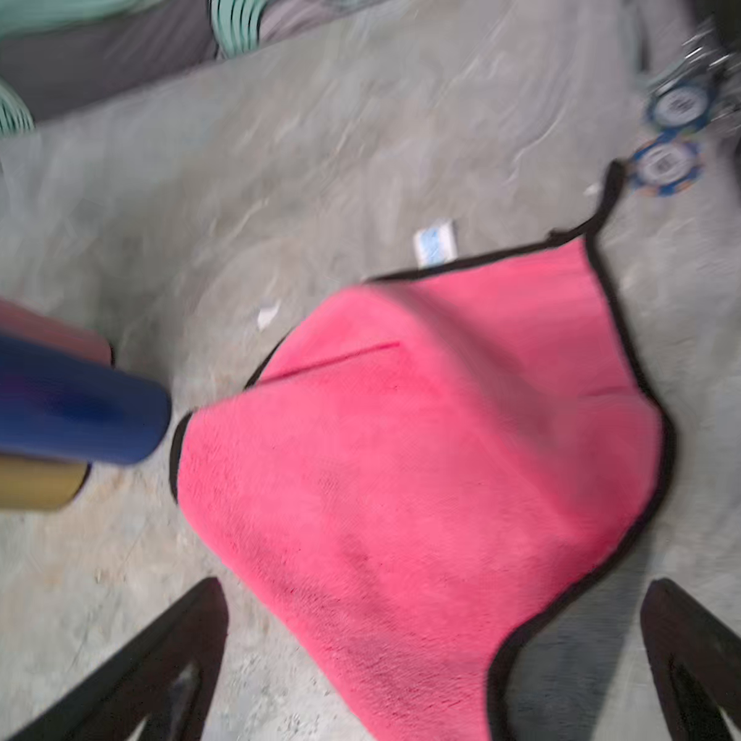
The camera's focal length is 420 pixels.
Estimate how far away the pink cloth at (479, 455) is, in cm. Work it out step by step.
Actual span ≈ 23.8 cm
Edge pixels: (286, 623), (617, 336)
Apparent span = sqrt((617 - 286)^2 + (623 - 336)^2) = 438 px
Distance from the camera = focal length * actual span / apparent span = 420 * 23.8 / 438 = 22.8 cm
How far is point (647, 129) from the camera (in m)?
0.268
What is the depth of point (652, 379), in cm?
22.1
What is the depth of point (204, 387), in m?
0.327
